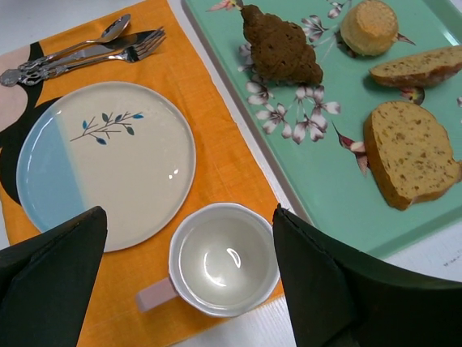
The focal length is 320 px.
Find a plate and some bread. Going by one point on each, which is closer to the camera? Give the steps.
Plate: pixel (111, 147), depth: about 37.8 cm
Bread: pixel (414, 167), depth: about 33.4 cm
Compare the depths: 33.4 < 37.8
Closer to the camera: bread
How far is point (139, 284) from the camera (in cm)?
33.2
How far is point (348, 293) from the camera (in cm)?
7.6
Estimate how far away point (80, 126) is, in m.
0.388
